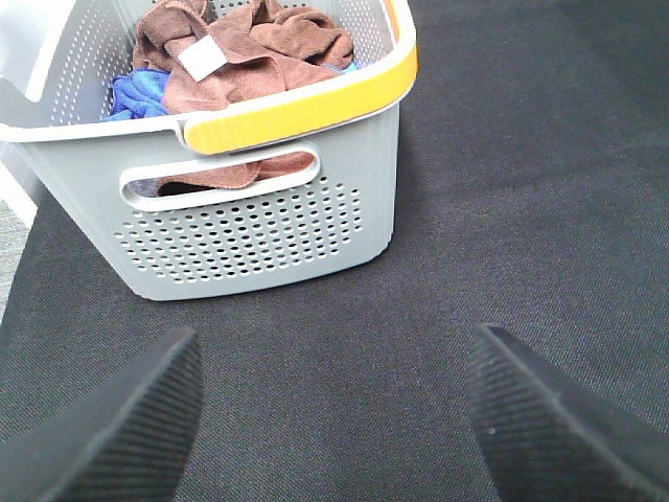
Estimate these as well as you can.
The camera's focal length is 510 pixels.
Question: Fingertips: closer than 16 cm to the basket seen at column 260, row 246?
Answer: No.

